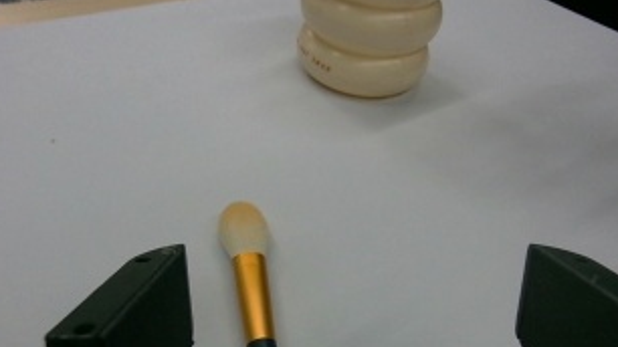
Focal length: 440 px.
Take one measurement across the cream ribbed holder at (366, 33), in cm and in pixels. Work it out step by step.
True size ≈ 9.3 cm
Edge pixels: (299, 46), (427, 46)
Apparent size = 427 − 299 = 128 px
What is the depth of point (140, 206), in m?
0.234
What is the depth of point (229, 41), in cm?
36.8
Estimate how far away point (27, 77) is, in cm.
29.9
